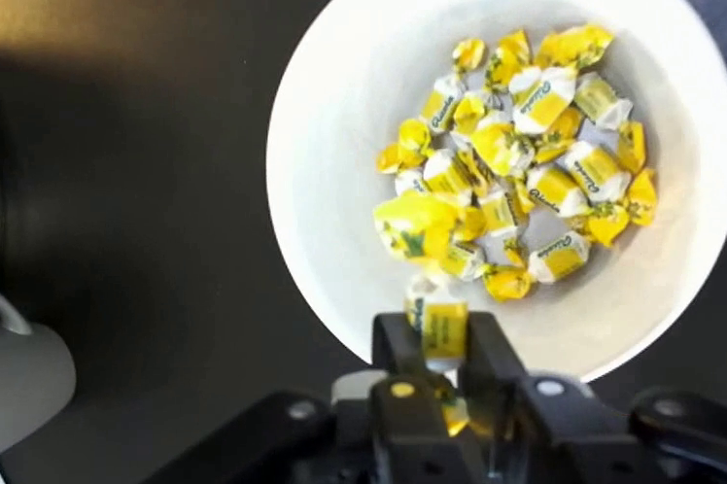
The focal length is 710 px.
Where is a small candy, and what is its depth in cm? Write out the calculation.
Location: (591, 164)
Edges: (570, 148), (619, 197)
Apparent size = sqrt((619 - 570)**2 + (197 - 148)**2) = 69 px
True size ~ 2.7 cm
Depth = focal length * true size / apparent size = 710 * 2.7 / 69 = 27.8 cm
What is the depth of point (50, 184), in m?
0.456
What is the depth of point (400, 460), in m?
0.099
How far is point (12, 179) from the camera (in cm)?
47.2
